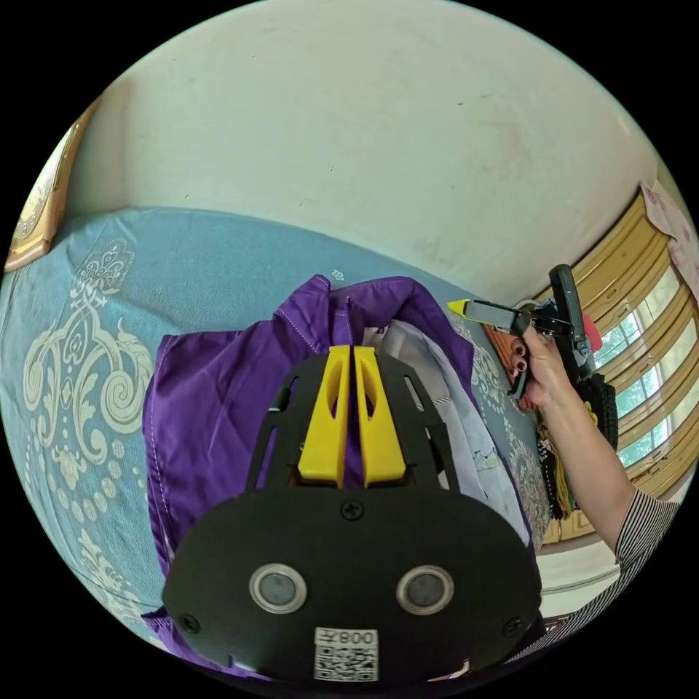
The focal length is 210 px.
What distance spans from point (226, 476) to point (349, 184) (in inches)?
24.08

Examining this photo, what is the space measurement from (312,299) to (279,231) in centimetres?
29.2

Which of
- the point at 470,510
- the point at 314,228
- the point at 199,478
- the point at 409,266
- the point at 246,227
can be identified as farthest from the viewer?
the point at 409,266

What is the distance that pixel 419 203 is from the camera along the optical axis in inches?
19.03

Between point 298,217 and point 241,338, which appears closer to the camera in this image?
point 241,338

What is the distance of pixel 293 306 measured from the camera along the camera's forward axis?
266 mm

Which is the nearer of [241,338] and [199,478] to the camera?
[199,478]

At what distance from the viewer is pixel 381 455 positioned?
0.07 metres

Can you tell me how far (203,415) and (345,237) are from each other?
574 mm

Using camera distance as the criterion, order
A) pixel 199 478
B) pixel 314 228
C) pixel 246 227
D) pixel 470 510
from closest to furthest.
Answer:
1. pixel 470 510
2. pixel 199 478
3. pixel 246 227
4. pixel 314 228

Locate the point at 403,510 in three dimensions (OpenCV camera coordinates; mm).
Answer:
(15, 43, 47)

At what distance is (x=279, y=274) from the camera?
356 millimetres

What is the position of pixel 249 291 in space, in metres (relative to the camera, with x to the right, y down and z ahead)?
(-0.168, -0.107, 0.306)

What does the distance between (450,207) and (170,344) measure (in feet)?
2.51

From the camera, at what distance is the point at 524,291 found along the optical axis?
1.10 m

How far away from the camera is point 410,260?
68.9 cm

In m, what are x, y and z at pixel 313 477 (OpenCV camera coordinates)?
(-0.013, 0.041, 0.063)

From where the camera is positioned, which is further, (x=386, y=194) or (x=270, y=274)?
(x=386, y=194)

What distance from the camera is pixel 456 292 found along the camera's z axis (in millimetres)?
835

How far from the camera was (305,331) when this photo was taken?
0.833 feet

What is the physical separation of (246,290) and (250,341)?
12.8cm

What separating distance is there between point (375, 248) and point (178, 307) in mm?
574

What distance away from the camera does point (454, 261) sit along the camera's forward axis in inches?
28.94
